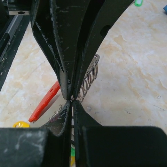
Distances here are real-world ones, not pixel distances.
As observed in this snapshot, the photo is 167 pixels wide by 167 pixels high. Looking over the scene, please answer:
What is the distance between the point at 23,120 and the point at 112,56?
0.221 metres

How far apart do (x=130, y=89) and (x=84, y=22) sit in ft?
0.649

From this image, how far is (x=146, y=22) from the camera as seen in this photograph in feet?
1.281

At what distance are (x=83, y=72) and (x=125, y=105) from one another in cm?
14.5

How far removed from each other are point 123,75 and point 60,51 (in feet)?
0.671

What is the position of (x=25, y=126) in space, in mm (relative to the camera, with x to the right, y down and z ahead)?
(-89, 66, 203)

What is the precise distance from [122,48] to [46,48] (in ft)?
0.757

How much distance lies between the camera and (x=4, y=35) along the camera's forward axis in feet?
1.097

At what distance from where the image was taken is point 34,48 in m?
0.314

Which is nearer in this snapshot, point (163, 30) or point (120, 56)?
point (120, 56)

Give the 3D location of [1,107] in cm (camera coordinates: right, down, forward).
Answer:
(-14.0, 4.1, 22.7)

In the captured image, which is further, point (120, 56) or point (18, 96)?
point (120, 56)

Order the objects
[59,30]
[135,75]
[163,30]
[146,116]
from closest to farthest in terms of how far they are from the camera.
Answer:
[59,30] < [146,116] < [135,75] < [163,30]

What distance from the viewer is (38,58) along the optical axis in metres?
0.294

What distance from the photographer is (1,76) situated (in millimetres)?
284

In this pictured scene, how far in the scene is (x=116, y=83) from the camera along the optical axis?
264 millimetres

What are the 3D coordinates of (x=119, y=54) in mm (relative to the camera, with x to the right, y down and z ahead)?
(80, -66, 311)

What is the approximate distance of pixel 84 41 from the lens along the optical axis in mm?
99

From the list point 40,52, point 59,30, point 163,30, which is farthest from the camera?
point 163,30

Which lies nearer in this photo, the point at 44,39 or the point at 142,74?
the point at 44,39

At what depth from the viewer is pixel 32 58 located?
29.4cm

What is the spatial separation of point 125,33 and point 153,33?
7.5cm

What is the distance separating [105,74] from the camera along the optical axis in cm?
27.5
